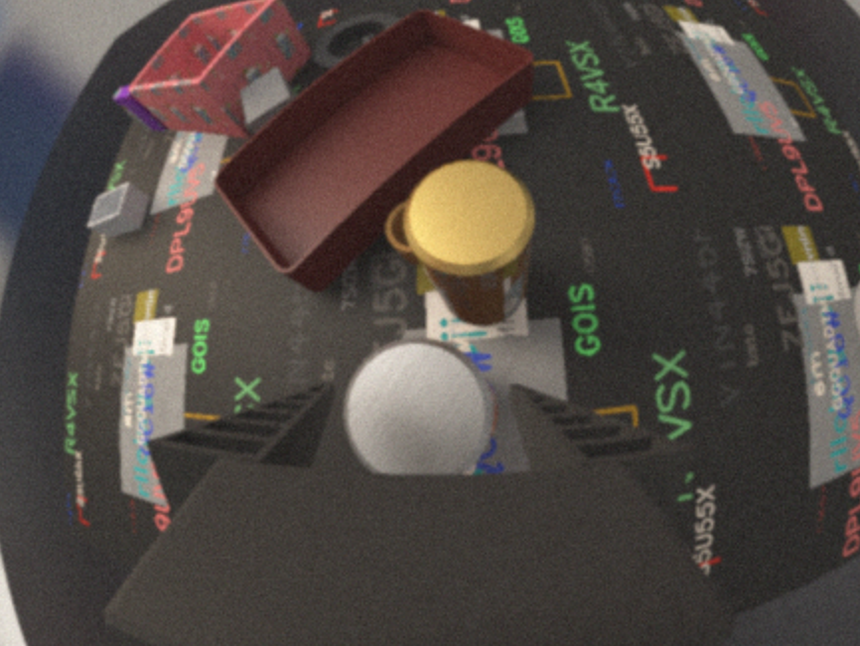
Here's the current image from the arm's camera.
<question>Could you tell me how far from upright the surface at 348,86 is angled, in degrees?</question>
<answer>1 deg</answer>
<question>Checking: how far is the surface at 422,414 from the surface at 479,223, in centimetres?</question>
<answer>9.4 centimeters</answer>
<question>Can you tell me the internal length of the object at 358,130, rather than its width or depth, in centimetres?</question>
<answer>28.9 centimeters</answer>
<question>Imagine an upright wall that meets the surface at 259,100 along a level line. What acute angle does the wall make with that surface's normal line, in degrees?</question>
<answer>0 deg</answer>
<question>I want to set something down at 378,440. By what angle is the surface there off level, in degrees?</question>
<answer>0 deg</answer>
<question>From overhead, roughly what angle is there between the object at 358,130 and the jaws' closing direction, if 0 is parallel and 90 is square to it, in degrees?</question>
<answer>44 deg</answer>
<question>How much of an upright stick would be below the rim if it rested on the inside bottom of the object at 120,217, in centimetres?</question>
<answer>4.2 centimeters</answer>
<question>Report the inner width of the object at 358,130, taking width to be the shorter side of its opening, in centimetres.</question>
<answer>15.5 centimeters</answer>
